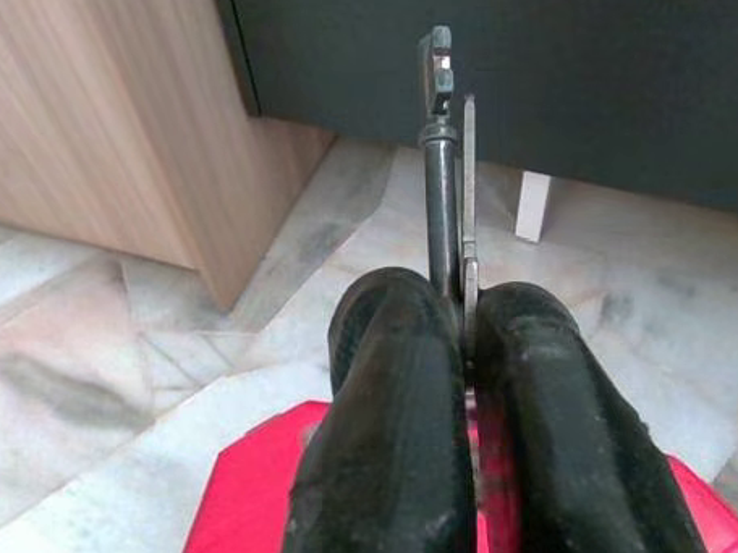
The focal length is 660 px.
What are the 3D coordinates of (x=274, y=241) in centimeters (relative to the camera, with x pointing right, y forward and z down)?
(-13.9, 99.3, -5.0)

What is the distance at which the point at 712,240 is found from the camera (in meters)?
0.93

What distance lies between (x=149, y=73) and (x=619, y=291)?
64.0cm

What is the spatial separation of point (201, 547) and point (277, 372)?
1.859 feet

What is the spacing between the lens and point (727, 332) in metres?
0.84

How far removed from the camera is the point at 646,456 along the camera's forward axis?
5.9cm

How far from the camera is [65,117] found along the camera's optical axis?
0.71m

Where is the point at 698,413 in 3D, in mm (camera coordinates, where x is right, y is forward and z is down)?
(407, 770, 169)

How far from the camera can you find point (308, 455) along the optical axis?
0.07 meters

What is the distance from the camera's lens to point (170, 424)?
82.3 cm

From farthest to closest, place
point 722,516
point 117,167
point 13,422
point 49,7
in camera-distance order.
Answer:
point 13,422 → point 117,167 → point 49,7 → point 722,516

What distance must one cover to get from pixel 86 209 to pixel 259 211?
0.702 feet

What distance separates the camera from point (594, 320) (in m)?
0.86

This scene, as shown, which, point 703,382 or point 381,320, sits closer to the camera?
point 381,320

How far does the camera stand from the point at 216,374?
863 millimetres

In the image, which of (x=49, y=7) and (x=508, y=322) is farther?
(x=49, y=7)

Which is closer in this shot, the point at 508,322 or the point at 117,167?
the point at 508,322

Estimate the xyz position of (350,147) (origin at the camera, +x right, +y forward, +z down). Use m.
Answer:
(-0.029, 1.119, -0.214)

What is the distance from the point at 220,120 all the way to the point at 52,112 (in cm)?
17.3

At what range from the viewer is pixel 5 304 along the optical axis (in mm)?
964

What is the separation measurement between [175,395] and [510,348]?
830 millimetres

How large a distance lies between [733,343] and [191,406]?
70.8cm

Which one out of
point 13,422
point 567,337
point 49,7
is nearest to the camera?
point 567,337
